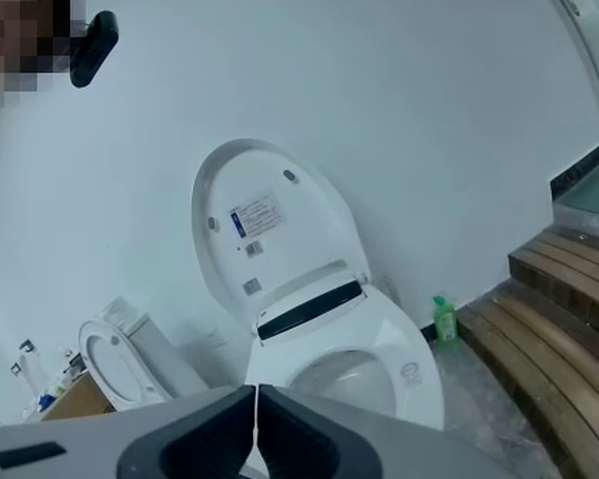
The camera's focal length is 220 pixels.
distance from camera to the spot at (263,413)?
3.1 inches
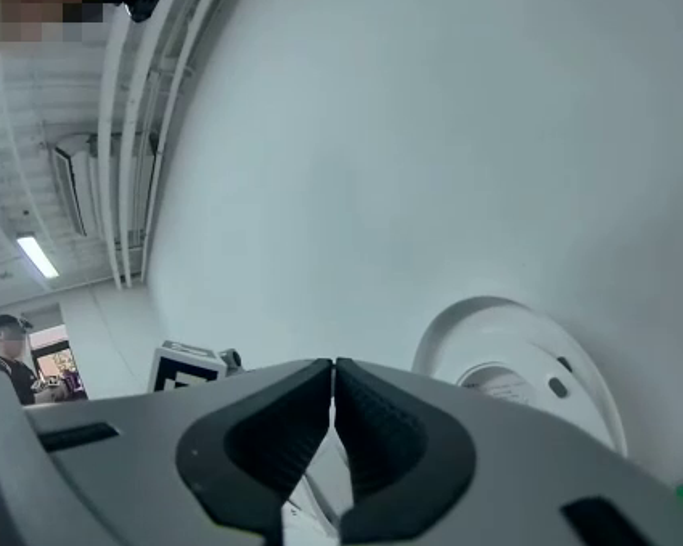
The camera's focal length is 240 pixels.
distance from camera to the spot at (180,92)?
45.5 inches
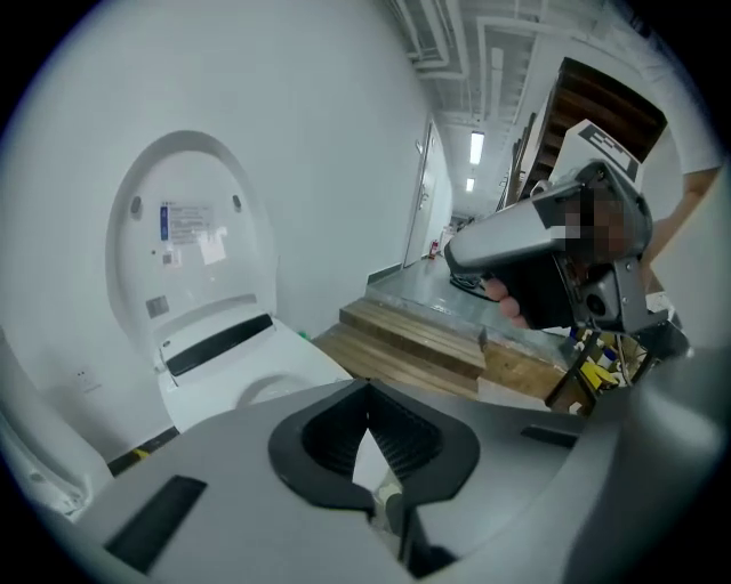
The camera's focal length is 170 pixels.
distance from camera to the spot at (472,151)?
89.0 inches
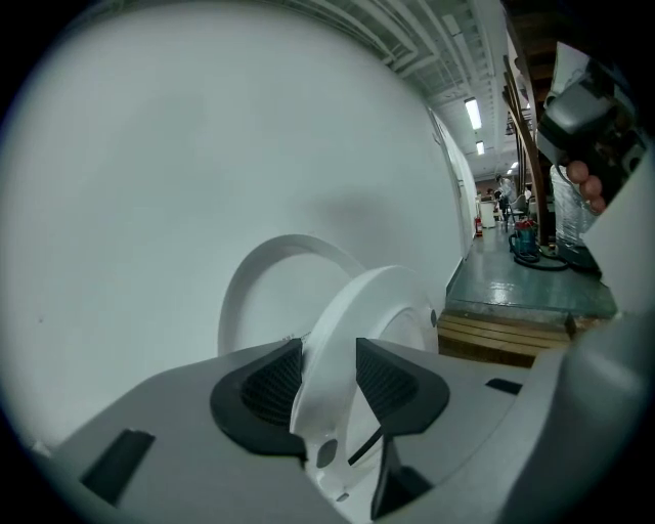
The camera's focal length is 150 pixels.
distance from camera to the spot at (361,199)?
19.0 inches
